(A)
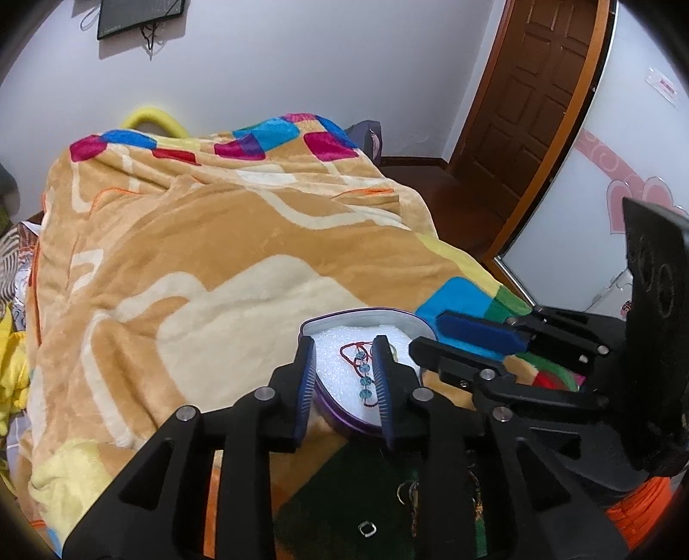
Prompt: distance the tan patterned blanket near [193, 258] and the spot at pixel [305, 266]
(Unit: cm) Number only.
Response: 10.7

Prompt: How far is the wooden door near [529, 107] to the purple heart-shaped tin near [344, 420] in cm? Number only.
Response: 194.3

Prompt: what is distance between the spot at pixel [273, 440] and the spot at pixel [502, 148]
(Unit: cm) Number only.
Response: 201.0

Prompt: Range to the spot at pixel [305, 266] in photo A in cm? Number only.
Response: 25.1

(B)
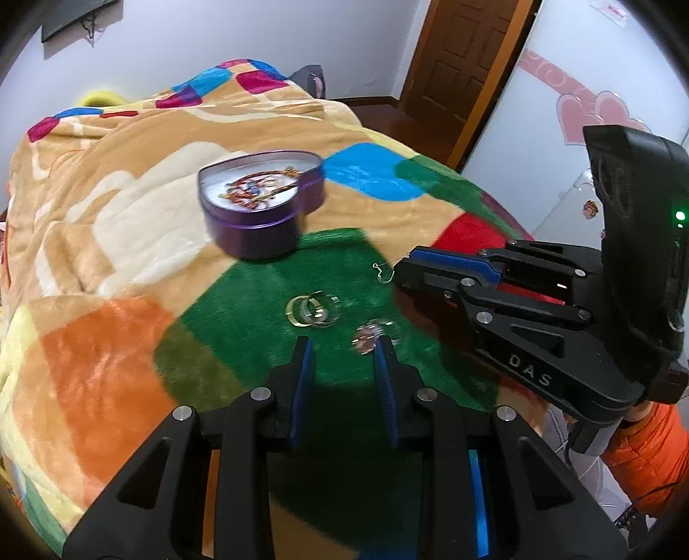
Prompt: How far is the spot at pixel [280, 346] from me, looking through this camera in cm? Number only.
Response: 13.4

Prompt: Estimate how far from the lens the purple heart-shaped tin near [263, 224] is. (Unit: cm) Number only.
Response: 14.3

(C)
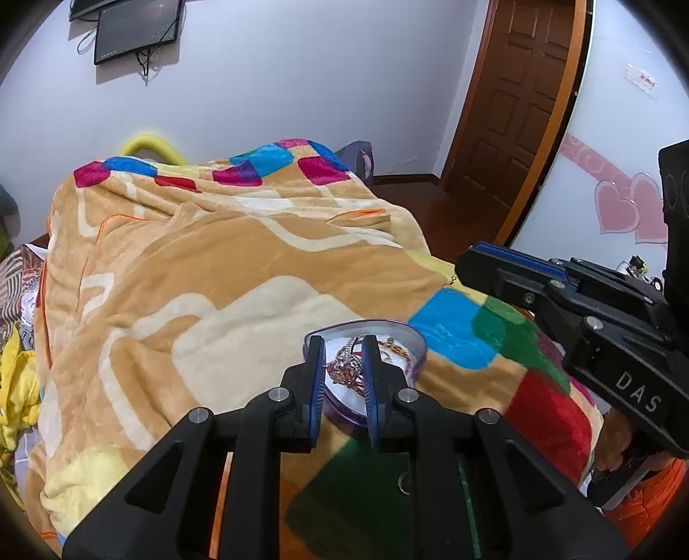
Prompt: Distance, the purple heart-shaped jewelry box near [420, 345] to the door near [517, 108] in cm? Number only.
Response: 187.2

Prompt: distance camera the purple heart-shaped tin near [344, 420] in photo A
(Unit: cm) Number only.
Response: 13.9

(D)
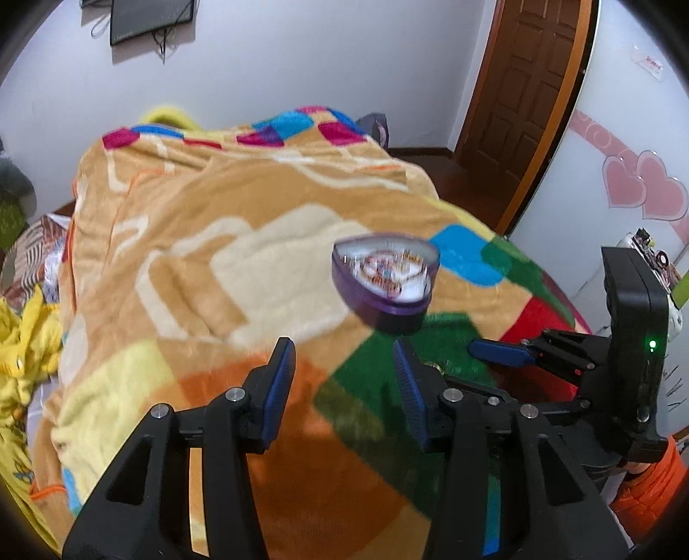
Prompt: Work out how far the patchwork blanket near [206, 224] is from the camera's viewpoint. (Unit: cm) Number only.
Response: 26.1

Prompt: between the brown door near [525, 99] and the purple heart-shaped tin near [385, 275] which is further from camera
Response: brown door

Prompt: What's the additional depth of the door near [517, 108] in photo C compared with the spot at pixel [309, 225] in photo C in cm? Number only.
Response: 84.5

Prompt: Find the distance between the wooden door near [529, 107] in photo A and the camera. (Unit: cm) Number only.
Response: 112.2

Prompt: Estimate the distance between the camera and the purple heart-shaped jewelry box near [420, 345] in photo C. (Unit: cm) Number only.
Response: 20.7

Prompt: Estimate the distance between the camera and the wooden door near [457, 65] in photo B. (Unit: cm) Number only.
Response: 123.2

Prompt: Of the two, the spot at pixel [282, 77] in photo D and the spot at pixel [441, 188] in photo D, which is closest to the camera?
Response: spot at pixel [282, 77] in photo D

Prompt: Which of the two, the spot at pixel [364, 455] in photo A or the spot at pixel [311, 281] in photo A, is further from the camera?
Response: spot at pixel [311, 281] in photo A

